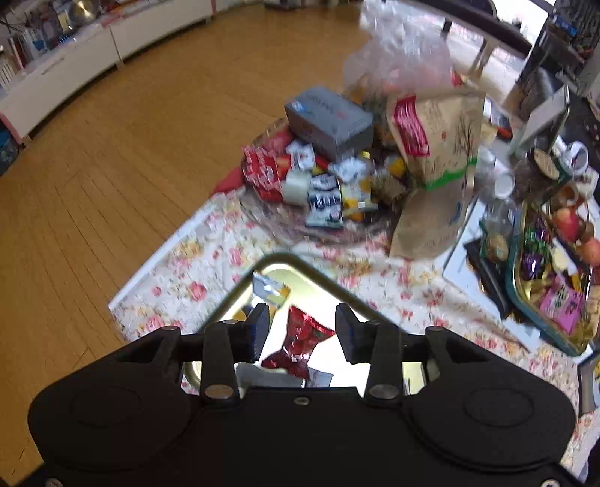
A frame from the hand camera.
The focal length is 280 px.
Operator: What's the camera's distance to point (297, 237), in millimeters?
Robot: 377
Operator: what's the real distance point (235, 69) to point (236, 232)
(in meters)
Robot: 1.112
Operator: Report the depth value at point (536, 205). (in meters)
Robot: 0.370
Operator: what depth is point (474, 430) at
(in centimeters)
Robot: 4.1
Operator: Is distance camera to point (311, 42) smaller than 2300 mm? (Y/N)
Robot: Y.
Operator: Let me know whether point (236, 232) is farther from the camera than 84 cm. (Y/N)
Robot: N.
